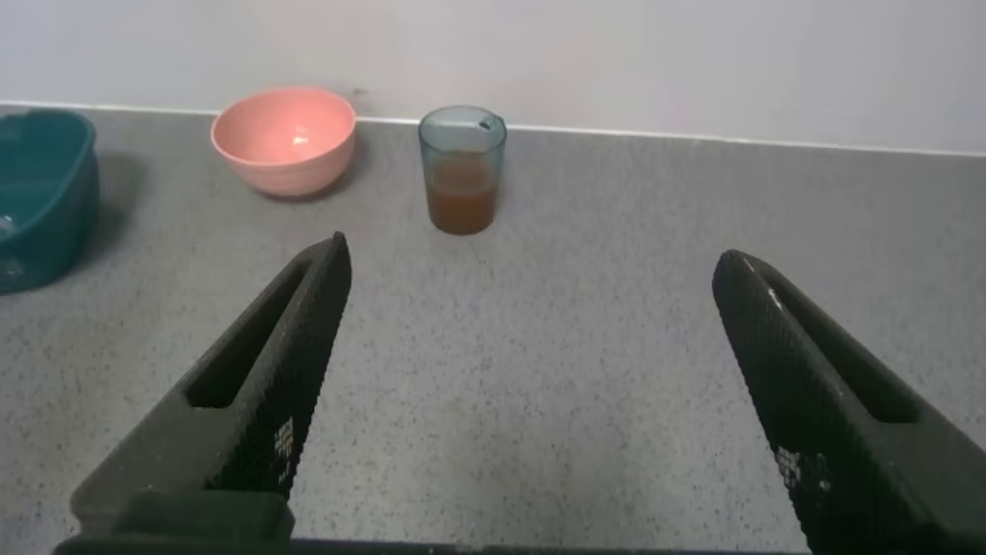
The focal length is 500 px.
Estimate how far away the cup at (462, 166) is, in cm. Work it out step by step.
Real size ≈ 13.1 cm
Edge pixels: (462, 105), (462, 235)
Size in the image = 235 − 105 = 130 px
Distance = focal length × real size / size in the image = 500 × 13.1 / 130 = 50.4 cm
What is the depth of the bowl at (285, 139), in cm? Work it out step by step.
Real size ≈ 14.6 cm
Edge pixels: (213, 141), (353, 141)
Size in the image = 353 − 213 = 140 px
Distance = focal length × real size / size in the image = 500 × 14.6 / 140 = 52.1 cm
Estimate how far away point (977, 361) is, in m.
0.455
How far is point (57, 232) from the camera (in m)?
0.440
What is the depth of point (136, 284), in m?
0.472
